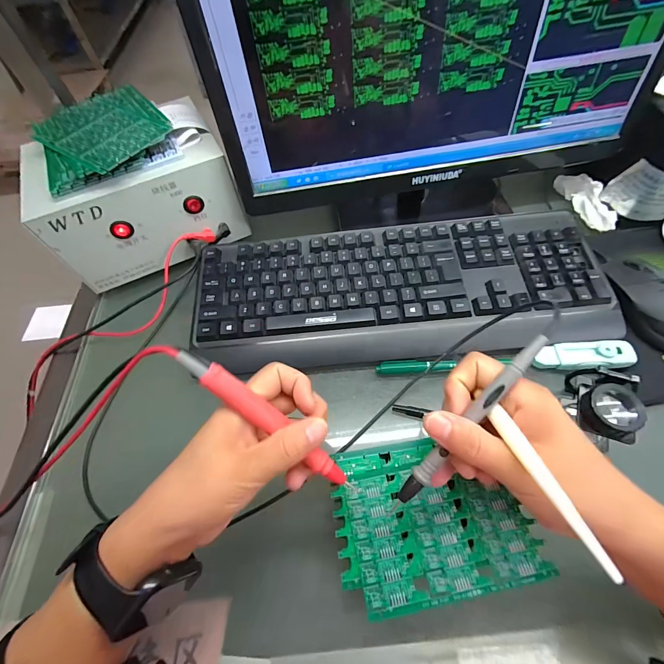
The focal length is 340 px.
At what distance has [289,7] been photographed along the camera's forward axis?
267 mm

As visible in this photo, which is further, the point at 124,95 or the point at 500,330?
the point at 124,95

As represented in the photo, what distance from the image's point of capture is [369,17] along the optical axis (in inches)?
10.92

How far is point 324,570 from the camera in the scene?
271mm

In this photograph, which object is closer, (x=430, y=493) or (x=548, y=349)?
(x=430, y=493)

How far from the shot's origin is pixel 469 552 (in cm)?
23.2

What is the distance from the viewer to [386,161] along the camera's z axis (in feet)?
1.21

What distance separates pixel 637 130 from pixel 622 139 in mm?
19

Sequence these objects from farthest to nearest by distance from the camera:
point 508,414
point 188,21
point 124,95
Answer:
point 124,95
point 188,21
point 508,414

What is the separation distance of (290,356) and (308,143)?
386mm

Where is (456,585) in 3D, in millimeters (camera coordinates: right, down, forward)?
(82, 168, 222)

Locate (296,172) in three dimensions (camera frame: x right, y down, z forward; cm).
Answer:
(-3.8, -17.4, 36.8)

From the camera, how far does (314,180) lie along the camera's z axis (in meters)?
0.37

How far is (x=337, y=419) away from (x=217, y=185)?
11.39 inches

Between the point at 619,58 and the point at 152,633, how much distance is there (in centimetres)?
64.5

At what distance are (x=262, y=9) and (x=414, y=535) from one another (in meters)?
0.41

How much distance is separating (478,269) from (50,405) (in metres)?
0.48

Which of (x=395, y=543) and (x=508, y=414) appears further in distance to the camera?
(x=395, y=543)

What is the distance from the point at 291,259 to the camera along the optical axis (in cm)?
38.2

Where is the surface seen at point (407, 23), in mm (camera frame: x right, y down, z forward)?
(63, -259, 284)

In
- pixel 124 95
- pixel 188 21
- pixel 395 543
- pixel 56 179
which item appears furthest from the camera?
pixel 124 95

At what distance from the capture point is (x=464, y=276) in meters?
0.36

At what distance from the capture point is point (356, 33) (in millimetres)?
284
